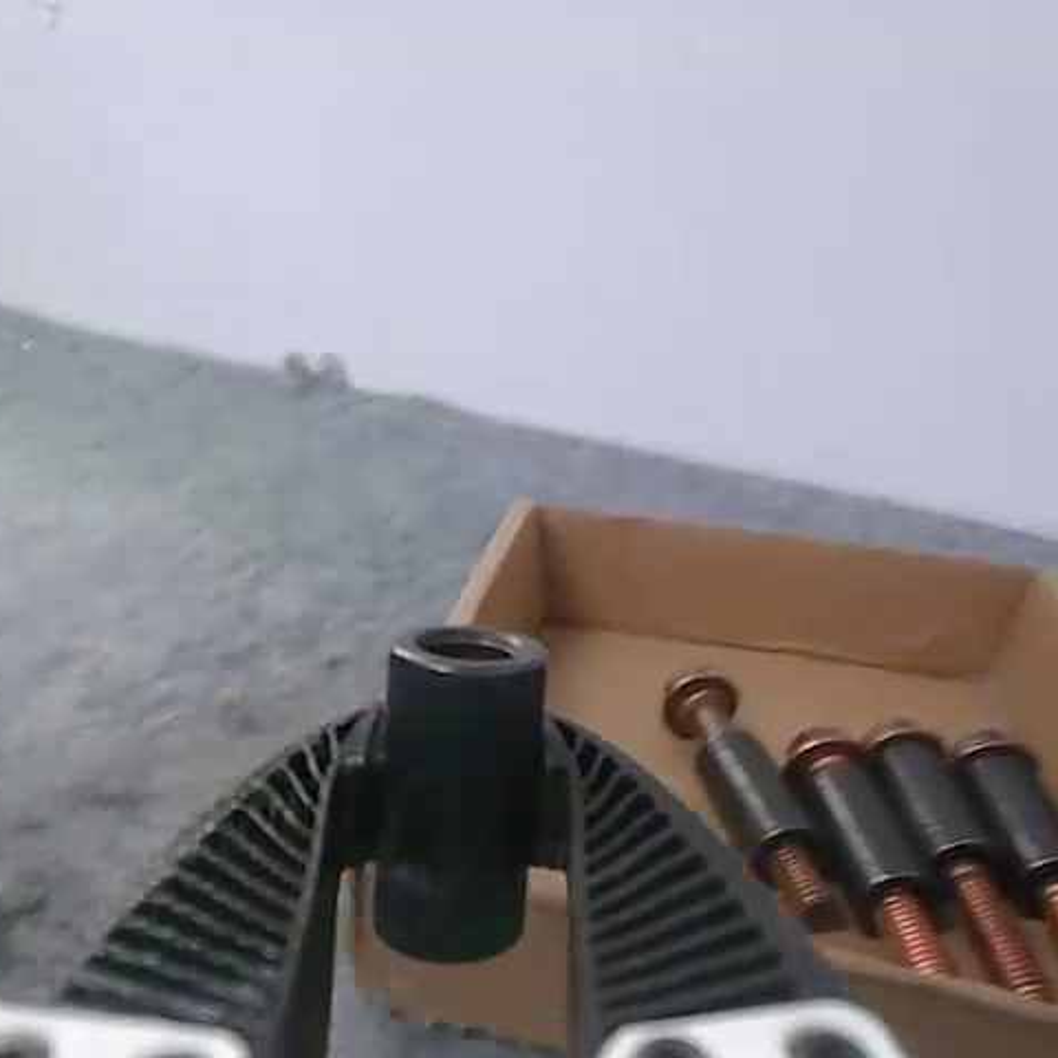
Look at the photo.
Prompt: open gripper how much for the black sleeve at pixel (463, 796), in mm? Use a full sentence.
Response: The real width of the black sleeve at pixel (463, 796) is roughly 19 millimetres.

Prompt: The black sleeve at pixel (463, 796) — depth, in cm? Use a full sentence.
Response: The depth of the black sleeve at pixel (463, 796) is 11.1 centimetres.

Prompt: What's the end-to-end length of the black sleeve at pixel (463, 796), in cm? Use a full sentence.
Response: The maximum extent of the black sleeve at pixel (463, 796) is roughly 3.8 centimetres.

